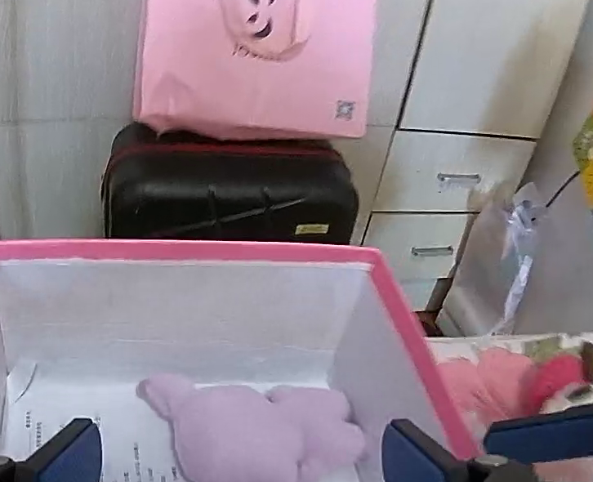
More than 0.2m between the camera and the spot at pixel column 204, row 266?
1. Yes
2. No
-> 1
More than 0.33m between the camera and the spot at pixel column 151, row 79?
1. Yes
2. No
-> 1
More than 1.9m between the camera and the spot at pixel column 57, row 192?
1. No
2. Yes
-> 1
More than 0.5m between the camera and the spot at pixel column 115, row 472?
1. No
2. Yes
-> 1
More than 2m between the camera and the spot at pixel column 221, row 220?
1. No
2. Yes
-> 1
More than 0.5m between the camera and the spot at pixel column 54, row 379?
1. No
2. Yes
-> 1
